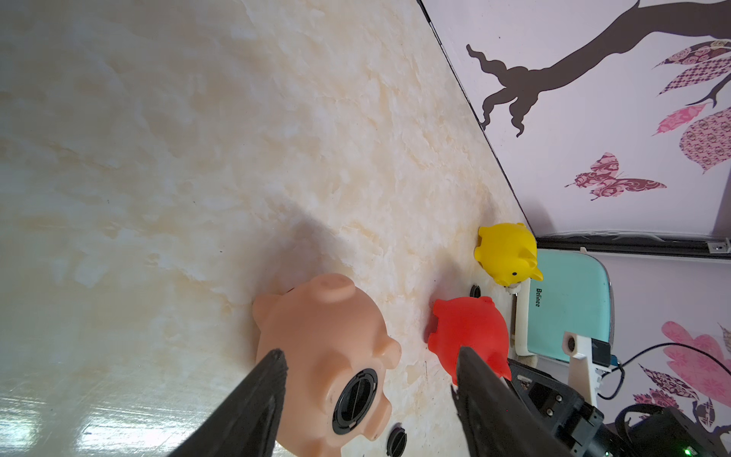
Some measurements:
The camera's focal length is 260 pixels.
**In a re-render with exponential distance fog, which would show weaker contrast, the red piggy bank at (470, 324) or the glossy peach-pink plastic piggy bank at (323, 322)?**
The red piggy bank.

**To bring the red piggy bank at (470, 324) and the gripper together by moving only the gripper, which way should it go in the camera view: left or right?**
Right.

**Which direction, left or right, in the camera's frame, would you tell someone to slide the red piggy bank at (470, 324) so it sits level with the gripper side to side?**
Left.

